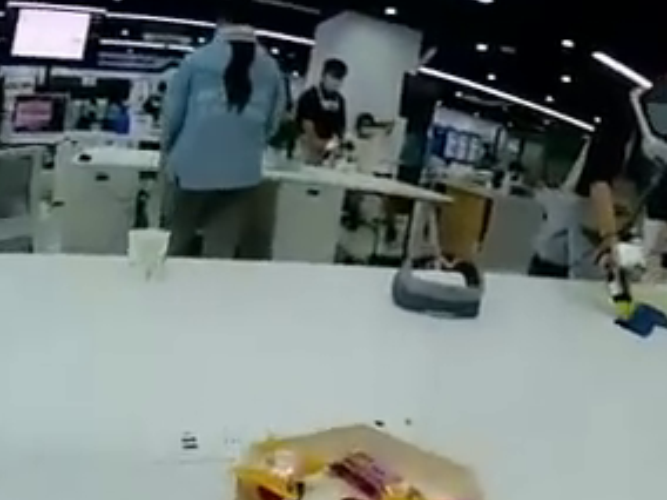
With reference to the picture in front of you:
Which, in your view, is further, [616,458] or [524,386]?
[524,386]

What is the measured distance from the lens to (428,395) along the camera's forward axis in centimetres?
56.8

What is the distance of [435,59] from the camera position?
218.57 inches

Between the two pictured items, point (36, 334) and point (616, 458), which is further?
point (36, 334)

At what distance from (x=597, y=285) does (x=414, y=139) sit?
9.087ft

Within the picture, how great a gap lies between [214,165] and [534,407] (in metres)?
1.73

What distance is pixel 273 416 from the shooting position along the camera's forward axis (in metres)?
0.48

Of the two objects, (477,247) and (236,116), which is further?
(477,247)

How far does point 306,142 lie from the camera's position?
3.69 meters

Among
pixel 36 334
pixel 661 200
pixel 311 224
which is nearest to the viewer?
pixel 36 334

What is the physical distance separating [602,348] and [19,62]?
9.279 ft

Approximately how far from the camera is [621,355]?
31.31 inches

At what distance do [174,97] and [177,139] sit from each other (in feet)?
0.60

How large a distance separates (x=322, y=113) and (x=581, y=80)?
3.16m

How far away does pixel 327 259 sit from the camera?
2977 mm

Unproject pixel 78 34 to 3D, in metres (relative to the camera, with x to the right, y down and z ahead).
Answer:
(-1.425, -1.228, 2.321)

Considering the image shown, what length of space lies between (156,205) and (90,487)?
2.38 metres

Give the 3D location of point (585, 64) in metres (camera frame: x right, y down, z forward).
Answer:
(2.856, -2.232, 4.946)

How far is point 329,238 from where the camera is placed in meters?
2.95

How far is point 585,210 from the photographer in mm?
1435

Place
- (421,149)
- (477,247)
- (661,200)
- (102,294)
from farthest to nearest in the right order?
1. (477,247)
2. (421,149)
3. (661,200)
4. (102,294)

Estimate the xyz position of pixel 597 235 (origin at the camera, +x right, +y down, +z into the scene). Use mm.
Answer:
(830, -60, 1412)

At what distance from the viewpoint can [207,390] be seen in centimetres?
50.5
